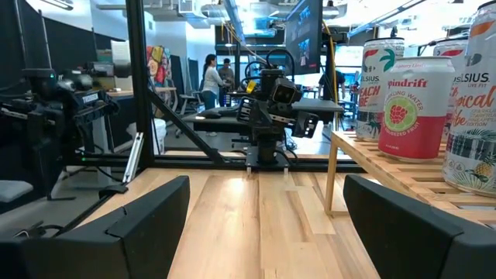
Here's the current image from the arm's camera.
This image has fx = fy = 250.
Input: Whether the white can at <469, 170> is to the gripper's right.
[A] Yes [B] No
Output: [A]
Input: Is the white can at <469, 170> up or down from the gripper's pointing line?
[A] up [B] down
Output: [B]
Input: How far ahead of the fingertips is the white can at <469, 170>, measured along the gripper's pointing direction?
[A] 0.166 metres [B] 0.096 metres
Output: [B]
